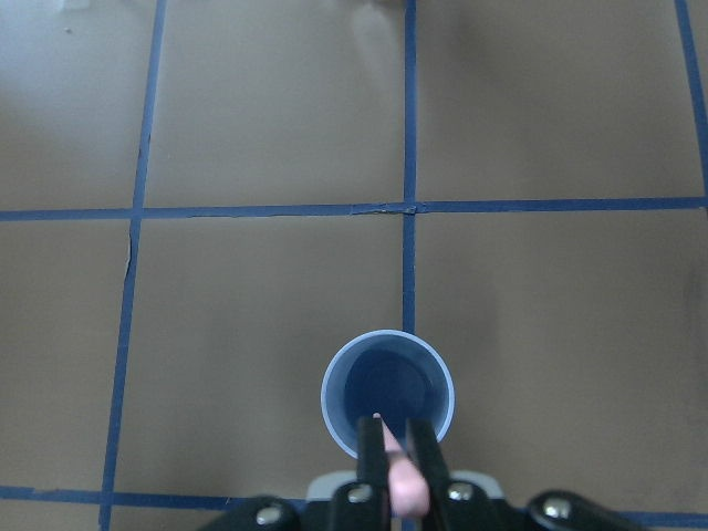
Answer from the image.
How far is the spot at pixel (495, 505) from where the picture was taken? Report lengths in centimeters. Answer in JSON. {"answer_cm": 11.4}
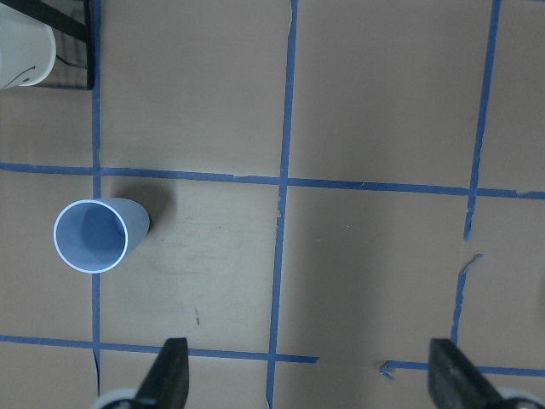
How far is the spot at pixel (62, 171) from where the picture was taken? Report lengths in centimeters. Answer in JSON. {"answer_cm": 50.6}
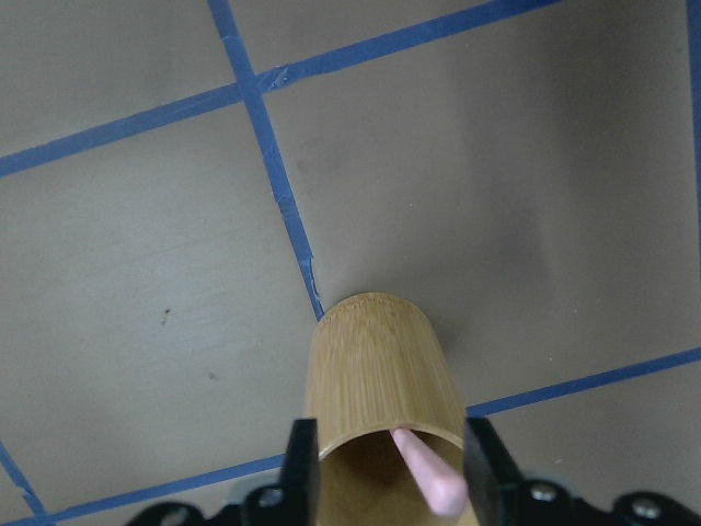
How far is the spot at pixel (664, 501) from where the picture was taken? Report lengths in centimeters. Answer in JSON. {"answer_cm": 10.3}
